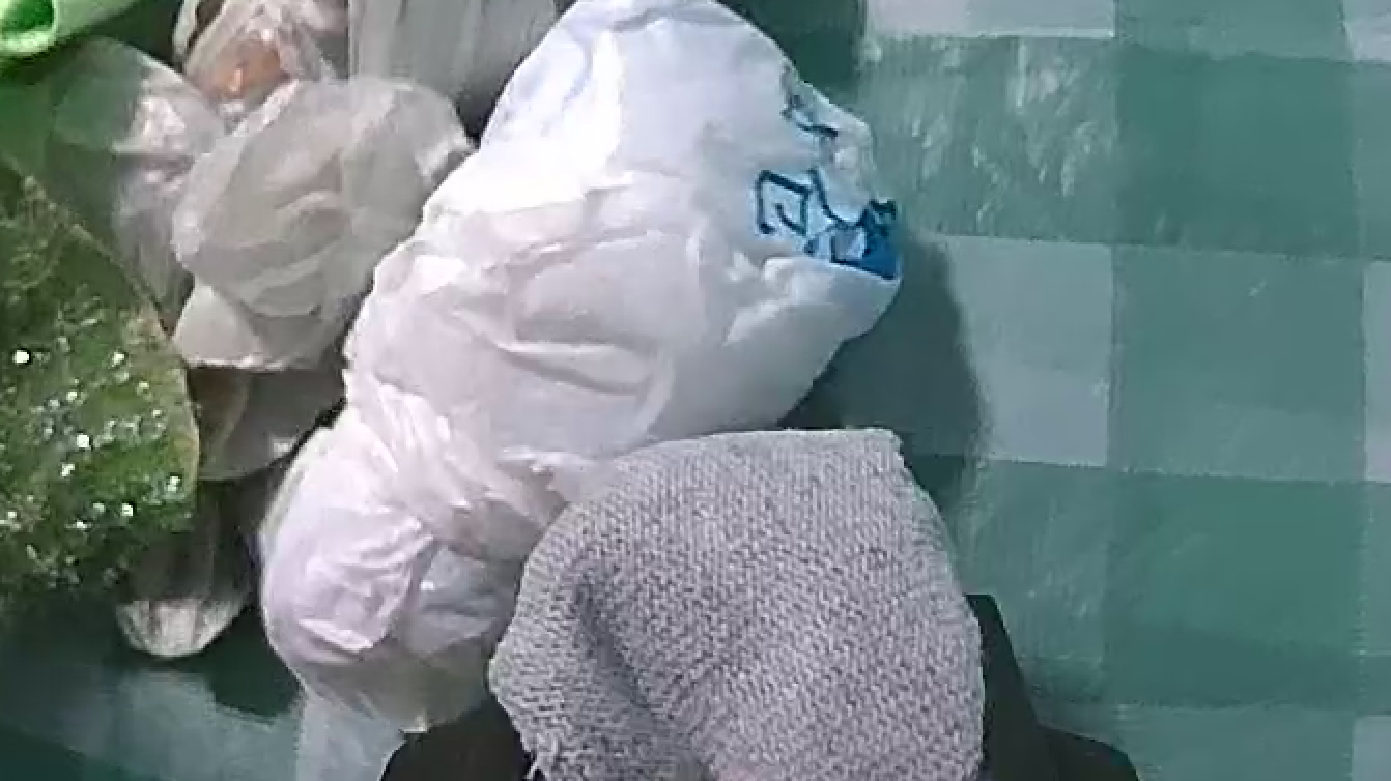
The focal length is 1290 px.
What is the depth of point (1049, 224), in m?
0.167
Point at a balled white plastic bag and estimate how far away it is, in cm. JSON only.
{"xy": [658, 243], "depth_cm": 12.8}
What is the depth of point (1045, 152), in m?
0.170
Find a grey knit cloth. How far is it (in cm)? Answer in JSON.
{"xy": [736, 674], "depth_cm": 9.8}
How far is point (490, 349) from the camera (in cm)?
12.9
